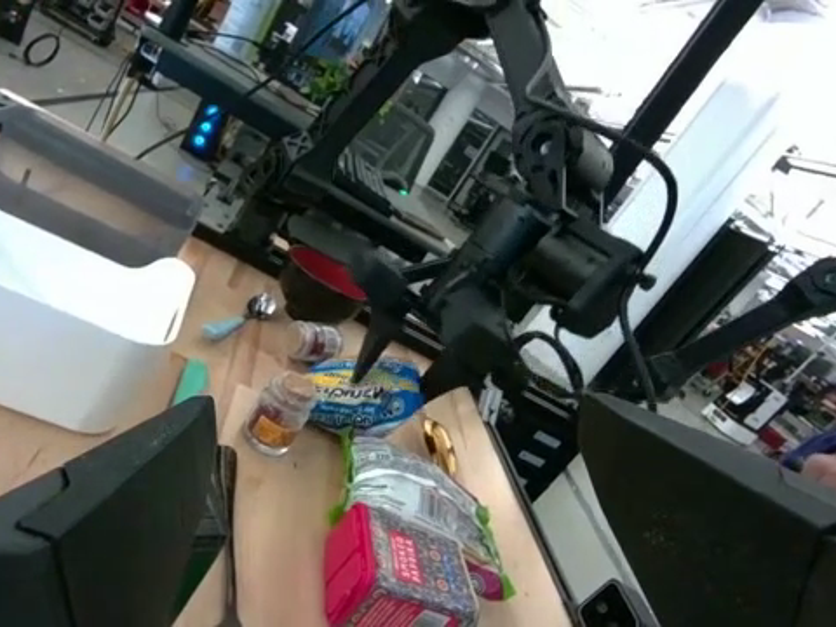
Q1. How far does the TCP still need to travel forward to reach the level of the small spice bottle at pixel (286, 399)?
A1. 27.7 centimetres

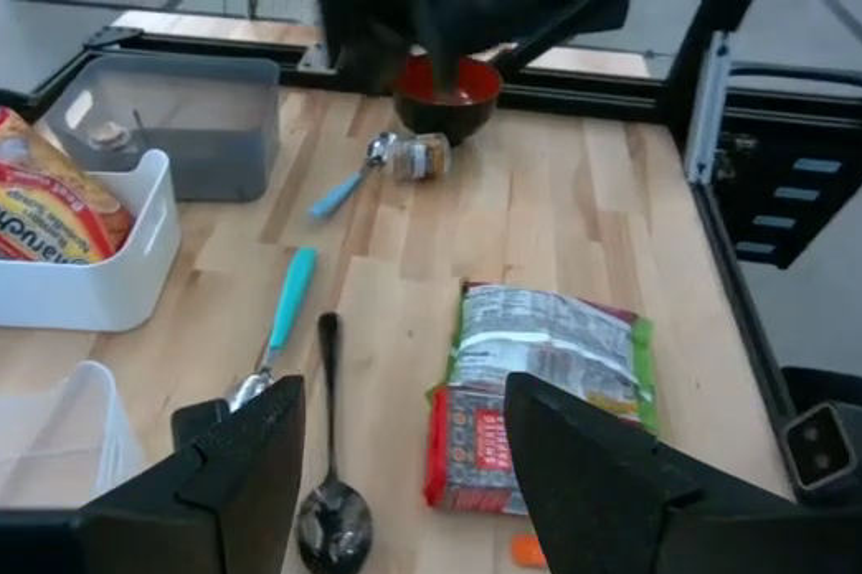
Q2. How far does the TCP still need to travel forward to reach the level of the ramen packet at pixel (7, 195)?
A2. 28.1 centimetres

